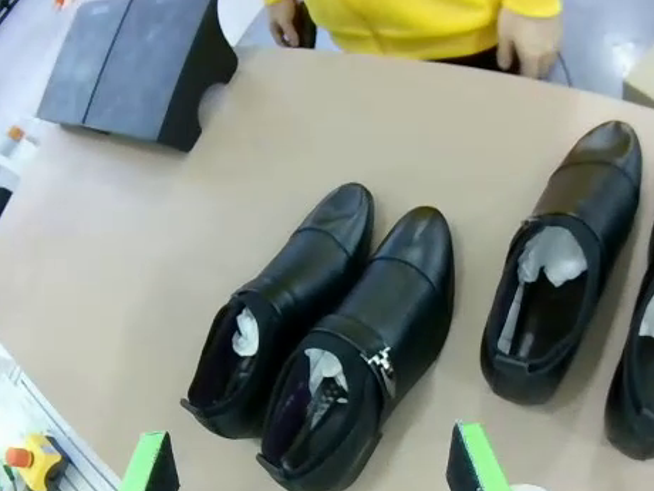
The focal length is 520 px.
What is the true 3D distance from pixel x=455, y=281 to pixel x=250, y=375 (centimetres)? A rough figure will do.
~20 cm
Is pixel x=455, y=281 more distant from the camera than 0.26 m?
Yes
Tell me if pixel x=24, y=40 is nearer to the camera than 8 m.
Yes
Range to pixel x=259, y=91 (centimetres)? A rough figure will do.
~68 cm
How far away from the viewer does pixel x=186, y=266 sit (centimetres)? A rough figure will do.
~61 cm
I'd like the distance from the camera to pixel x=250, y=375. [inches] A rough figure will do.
~17 in
